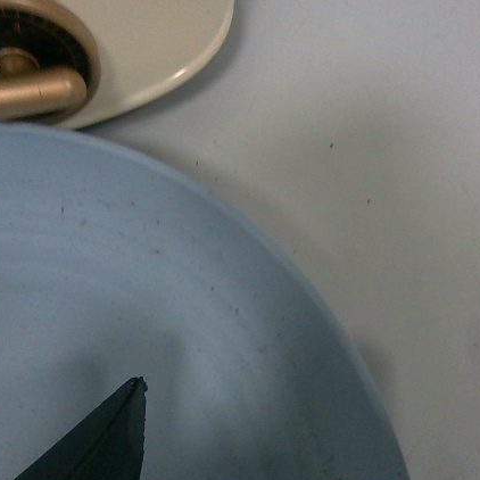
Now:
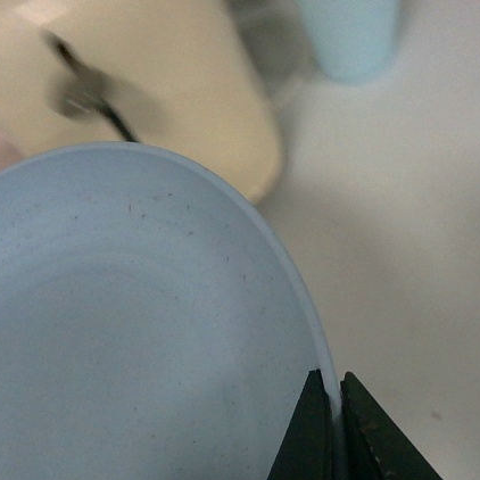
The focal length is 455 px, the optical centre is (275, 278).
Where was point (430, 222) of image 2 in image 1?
[471, 159]
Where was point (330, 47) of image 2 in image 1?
out of view
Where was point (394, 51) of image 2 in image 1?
out of view
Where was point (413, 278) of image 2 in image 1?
[452, 255]
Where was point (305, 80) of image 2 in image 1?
out of view
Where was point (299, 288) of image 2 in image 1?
moved
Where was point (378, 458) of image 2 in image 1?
on the gripper
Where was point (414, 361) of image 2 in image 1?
[467, 410]
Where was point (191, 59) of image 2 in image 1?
out of view
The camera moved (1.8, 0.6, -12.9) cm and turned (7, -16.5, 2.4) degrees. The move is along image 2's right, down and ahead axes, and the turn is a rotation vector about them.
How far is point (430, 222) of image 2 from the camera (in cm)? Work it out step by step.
Match in image 1: (471, 159)
Lens distortion: small
Without the rotation = (471, 159) rotated by (-7, 16.5, -2.4) degrees = (640, 188)
Shift in x = 640 - 430 = 210 px
Pixels from centre = 640 - 275 = 365 px
Depth = (focal length * move right - pixels from centre * move ahead) / shift = (455 * 1.8 - 365 * (-12.9)) / 210 = (819 - (-4708.5)) / 210 = 5527.5 / 210 = 26.3 cm
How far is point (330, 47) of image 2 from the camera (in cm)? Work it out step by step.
Match in image 1: out of view, so can't triangulate
Depth by eye: about 30.5 cm
